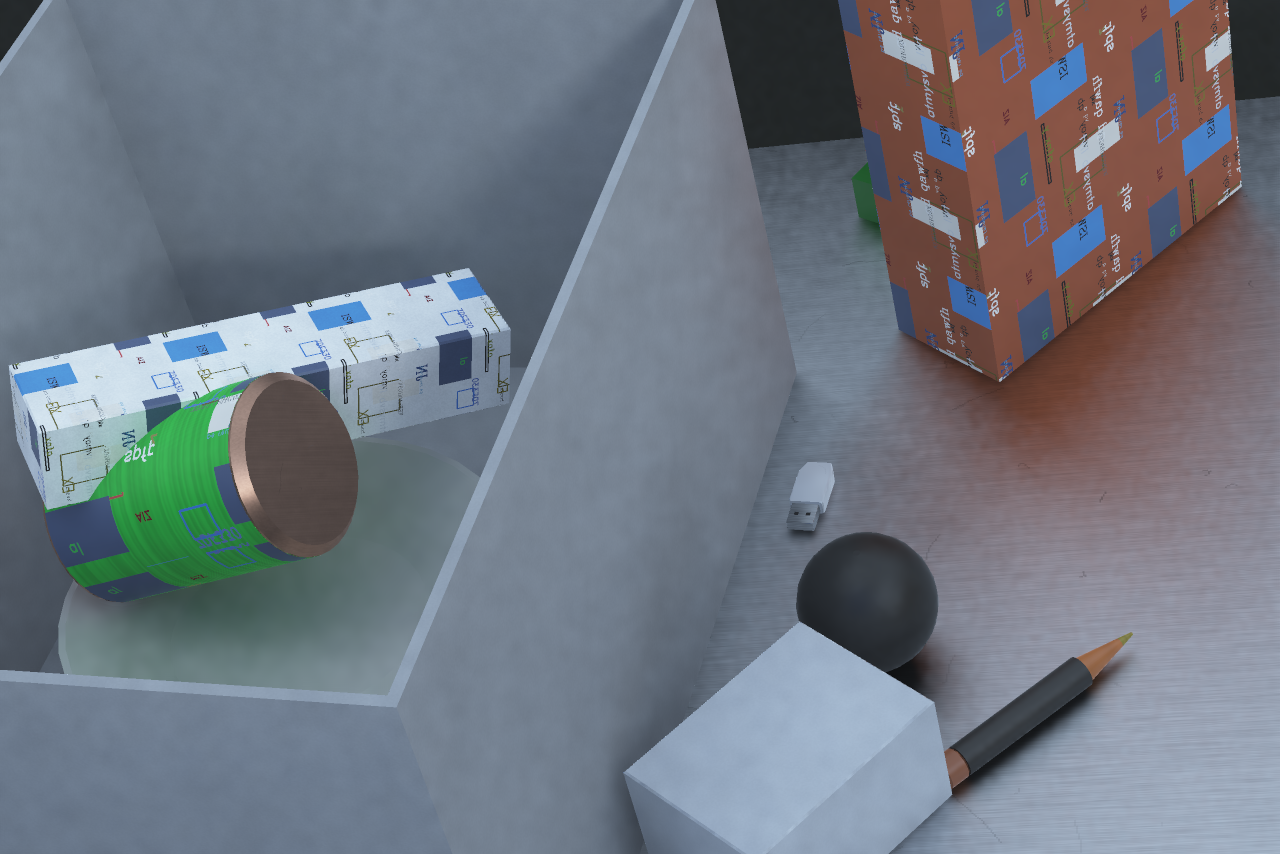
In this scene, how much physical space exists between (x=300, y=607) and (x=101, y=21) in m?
0.28

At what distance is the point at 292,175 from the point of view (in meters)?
1.27

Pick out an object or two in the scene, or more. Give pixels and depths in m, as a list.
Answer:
- box [323, 343]: 1.138 m
- ball [870, 598]: 1.098 m

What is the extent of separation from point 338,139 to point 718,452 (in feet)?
0.76

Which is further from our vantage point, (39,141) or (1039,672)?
(39,141)

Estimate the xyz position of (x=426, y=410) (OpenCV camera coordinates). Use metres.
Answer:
(-0.088, -0.007, 1.160)

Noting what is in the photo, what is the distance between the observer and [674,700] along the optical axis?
3.697 feet

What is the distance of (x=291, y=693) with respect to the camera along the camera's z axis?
879 millimetres

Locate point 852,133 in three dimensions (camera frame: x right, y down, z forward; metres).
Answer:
(0.137, -0.190, 1.822)

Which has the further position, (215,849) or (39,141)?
(39,141)

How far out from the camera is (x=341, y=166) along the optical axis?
4.140ft

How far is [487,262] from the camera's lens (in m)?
1.28

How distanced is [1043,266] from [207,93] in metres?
0.38

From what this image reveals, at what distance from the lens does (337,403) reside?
113.8 centimetres

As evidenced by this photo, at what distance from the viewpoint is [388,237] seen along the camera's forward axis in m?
1.28

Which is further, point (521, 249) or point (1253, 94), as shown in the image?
point (1253, 94)

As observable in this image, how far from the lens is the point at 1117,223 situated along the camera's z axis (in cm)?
126.1

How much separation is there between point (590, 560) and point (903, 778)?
145 mm
